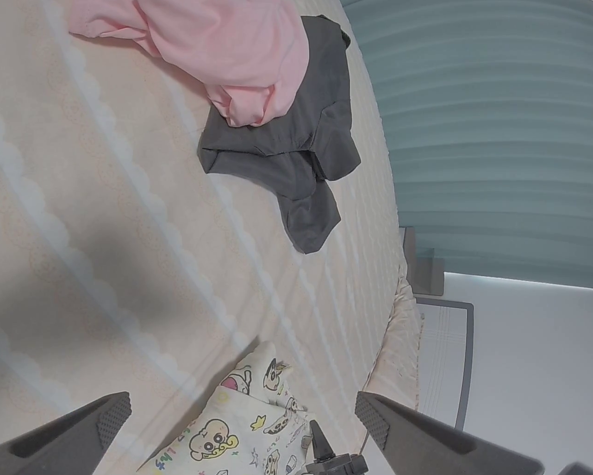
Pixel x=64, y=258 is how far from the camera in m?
0.112
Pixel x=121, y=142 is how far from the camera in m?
0.153
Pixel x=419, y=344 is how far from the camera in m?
1.235
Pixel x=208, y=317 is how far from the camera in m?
0.216
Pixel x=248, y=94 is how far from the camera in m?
0.221
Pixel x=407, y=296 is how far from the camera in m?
1.131
